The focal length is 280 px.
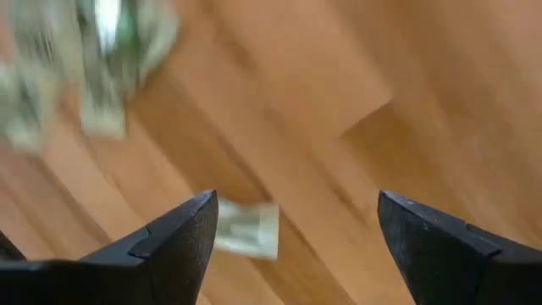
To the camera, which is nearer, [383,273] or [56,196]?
[383,273]

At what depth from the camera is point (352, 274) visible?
0.555 feet

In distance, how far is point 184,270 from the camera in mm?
76

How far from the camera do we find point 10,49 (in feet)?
0.590

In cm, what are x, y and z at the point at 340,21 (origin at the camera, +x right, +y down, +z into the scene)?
(3.1, -6.4, 13.2)

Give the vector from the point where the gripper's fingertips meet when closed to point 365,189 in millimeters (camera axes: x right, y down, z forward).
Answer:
(40, 1, 43)

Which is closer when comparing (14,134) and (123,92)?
(123,92)

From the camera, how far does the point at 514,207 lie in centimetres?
13.7

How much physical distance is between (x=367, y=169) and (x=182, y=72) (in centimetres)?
11.8

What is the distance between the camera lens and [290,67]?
0.470ft

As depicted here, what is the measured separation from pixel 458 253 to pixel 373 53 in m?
0.099

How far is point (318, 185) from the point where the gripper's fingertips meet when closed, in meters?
0.051

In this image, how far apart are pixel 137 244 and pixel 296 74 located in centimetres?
11.0

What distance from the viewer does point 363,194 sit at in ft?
0.503

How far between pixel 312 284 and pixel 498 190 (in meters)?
0.118

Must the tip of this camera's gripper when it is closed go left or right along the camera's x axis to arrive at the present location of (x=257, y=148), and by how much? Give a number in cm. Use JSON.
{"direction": "left", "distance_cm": 2.1}

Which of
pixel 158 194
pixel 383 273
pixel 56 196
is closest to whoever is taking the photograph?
pixel 383 273

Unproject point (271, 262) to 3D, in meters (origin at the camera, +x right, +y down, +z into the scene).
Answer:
(-0.002, 0.072, 0.181)

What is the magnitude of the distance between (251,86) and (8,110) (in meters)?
0.186

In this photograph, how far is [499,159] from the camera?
0.435ft

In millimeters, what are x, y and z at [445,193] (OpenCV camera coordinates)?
(89, 21, 143)

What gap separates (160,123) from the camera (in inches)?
6.70

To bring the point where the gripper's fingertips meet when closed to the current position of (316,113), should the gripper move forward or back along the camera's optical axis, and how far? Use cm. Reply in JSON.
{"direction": "forward", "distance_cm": 3.8}

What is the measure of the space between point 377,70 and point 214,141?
0.321ft

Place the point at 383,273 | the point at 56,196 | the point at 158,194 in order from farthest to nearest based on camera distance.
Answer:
1. the point at 56,196
2. the point at 158,194
3. the point at 383,273

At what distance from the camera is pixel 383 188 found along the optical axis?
150 mm

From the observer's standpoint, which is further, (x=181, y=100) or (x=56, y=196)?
(x=56, y=196)
